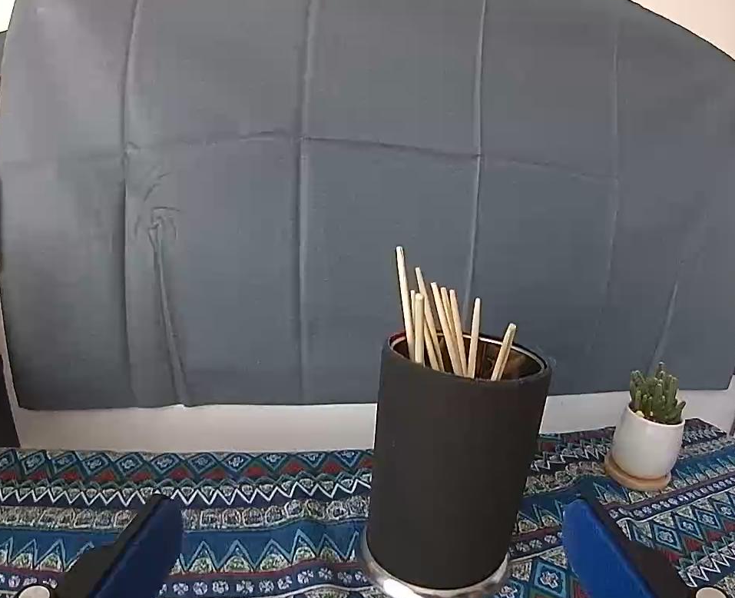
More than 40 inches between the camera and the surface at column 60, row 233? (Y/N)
N
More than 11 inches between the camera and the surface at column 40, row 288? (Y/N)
Y
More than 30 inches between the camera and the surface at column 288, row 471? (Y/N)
N
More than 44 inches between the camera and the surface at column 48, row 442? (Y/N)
N
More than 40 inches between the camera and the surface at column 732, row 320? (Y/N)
N
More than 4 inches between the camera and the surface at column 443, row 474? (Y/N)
Y
